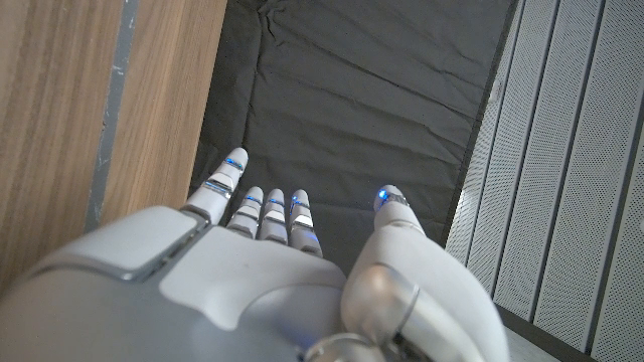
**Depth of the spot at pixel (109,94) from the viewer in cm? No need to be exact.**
18 cm

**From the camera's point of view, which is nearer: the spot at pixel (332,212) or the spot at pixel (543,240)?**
the spot at pixel (332,212)

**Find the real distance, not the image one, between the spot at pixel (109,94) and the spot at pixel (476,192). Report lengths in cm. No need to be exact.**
181 cm

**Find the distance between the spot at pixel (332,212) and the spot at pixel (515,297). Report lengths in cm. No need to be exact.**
125 cm

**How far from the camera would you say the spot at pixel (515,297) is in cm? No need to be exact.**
119 cm

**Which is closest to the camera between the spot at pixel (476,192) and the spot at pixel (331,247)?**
the spot at pixel (331,247)

